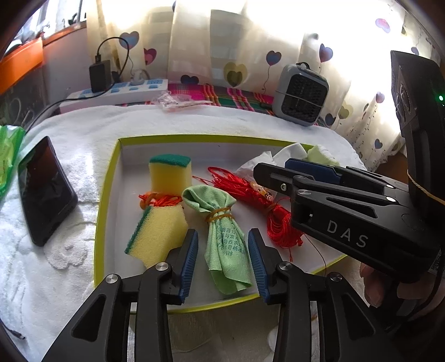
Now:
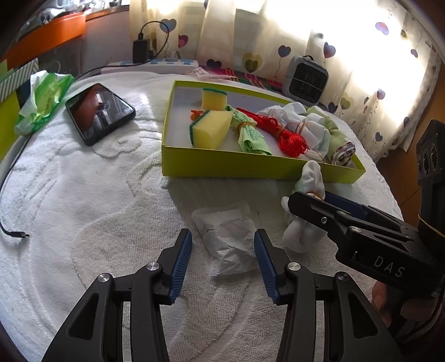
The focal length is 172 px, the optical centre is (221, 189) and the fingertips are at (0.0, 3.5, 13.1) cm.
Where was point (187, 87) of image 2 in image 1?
[137, 145]
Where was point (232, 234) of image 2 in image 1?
out of view
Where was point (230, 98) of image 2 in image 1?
[201, 150]
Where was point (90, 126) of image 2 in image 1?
[37, 214]
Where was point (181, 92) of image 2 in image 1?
[131, 152]
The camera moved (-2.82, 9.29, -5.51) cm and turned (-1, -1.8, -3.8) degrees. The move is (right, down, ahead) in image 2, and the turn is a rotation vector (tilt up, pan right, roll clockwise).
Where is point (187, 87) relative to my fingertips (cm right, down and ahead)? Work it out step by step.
Match in image 1: (137, 145)
Lens distortion: too large to triangulate
Depth ≈ 20.9 cm
Right of the camera ≈ -4.9 cm
Down from the camera ≈ -14.5 cm
Offset = (right, down, depth) − fingertips = (-4.9, -14.5, 20.9) − (0.0, 3.5, 13.1) = (-4.9, -18.0, 7.8) cm
Is that point where the fingertips would close? no
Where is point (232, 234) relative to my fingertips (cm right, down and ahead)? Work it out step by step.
Match in image 1: out of view, so can't triangulate
Depth ≈ 12.3 cm
Right of the camera = (x − centre x) × depth / focal length = (232 − 221) × 12.3 / 172 = 0.8 cm
Down from the camera = (y − centre y) × depth / focal length = (234 − 189) × 12.3 / 172 = 3.2 cm
Offset = (right, down, depth) − fingertips = (0.8, 3.2, 12.3) − (0.0, 3.5, 13.1) = (0.8, -0.3, -0.8) cm
Is that point where the fingertips would close? yes
